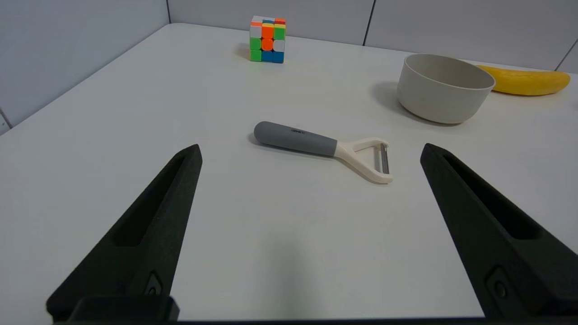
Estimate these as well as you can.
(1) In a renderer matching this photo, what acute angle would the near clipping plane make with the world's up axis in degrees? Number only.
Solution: 40
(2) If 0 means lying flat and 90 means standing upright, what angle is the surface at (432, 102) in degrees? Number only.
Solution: 81
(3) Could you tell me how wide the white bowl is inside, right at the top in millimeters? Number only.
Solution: 104
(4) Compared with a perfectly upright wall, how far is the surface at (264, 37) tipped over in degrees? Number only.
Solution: 2
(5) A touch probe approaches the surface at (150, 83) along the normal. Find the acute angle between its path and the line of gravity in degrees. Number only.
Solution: 0
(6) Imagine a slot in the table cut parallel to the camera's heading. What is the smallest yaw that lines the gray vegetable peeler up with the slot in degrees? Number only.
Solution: 85
